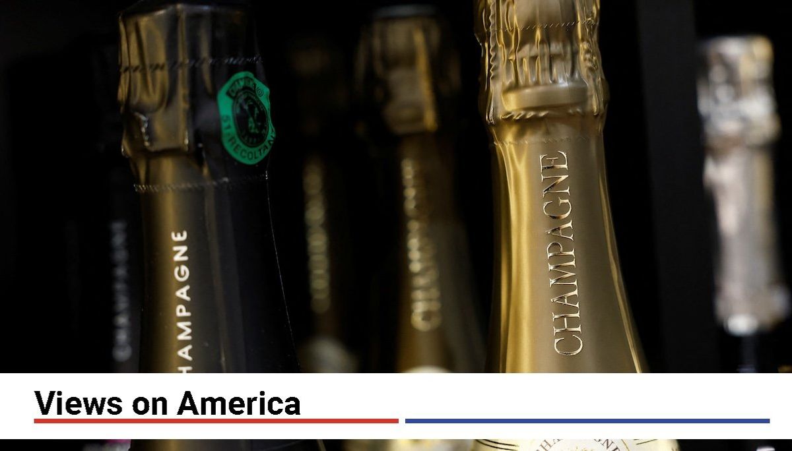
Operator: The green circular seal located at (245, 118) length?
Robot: 27mm
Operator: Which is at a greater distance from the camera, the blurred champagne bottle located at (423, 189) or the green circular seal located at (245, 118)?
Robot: the blurred champagne bottle
